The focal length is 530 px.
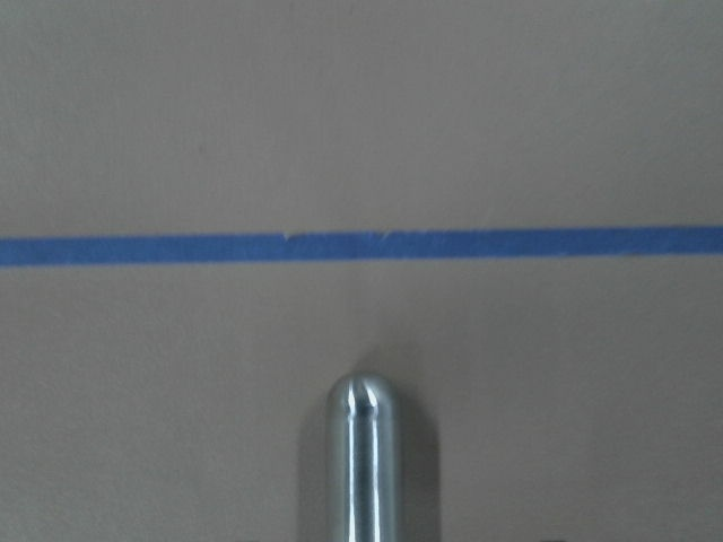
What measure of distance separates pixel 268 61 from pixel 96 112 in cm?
6.2

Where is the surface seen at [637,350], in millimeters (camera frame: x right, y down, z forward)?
(94, 26, 179)

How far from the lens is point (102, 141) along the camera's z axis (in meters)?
0.18

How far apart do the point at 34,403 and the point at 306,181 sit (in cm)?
12.1

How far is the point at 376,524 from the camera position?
0.17 metres

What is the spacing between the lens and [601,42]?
182 millimetres

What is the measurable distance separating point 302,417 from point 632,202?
0.14 m

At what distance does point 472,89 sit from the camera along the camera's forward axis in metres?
0.18

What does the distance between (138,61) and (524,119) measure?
135 mm

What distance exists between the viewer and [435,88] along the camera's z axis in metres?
0.18

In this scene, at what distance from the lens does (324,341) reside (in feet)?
0.59

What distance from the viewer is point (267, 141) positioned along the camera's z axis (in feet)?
0.59

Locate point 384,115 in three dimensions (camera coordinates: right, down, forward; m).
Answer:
(0.008, -0.055, 0.181)

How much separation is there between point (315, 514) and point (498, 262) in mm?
106

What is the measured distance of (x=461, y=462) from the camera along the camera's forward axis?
176 mm

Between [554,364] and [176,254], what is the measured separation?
0.13 m

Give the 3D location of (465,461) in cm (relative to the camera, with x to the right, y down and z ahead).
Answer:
(3.5, 6.3, 17.6)

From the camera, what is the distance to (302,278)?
180 millimetres
